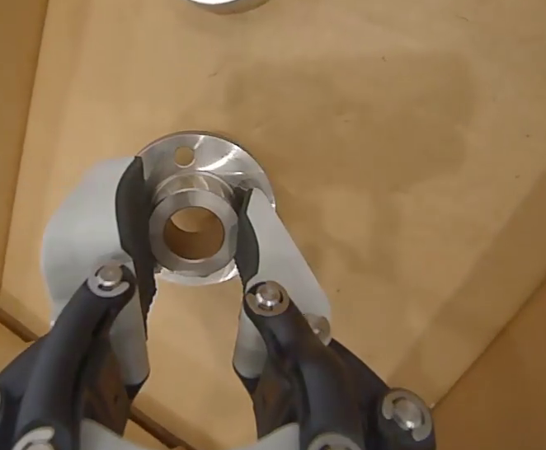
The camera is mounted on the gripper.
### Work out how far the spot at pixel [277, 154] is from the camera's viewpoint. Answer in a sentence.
Seen from the camera, the spot at pixel [277, 154] lies at a depth of 13.7 cm.

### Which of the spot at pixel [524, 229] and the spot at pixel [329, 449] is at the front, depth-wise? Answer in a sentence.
Between the spot at pixel [524, 229] and the spot at pixel [329, 449], the one closer to the camera is the spot at pixel [329, 449].

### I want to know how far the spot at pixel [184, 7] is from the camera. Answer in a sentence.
In this image, the depth of the spot at pixel [184, 7] is roughly 12.9 cm.

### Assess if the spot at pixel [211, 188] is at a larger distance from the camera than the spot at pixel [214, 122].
no

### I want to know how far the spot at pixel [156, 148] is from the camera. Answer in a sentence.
The image puts the spot at pixel [156, 148] at a depth of 12.2 cm.

